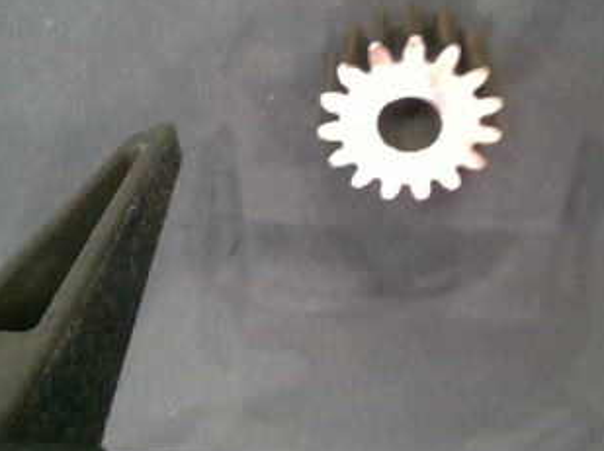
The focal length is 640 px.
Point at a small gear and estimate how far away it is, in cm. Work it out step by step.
Position in the image: (421, 81)
Edges: (332, 113), (482, 121)
Apparent size = sqrt((482 - 332)**2 + (121 - 113)**2) = 150 px
Actual size ~ 3.5 cm
Depth = focal length * actual size / apparent size = 640 * 3.5 / 150 = 14.9 cm
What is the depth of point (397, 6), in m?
0.15
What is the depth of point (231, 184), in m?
0.18
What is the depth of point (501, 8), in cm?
15.4
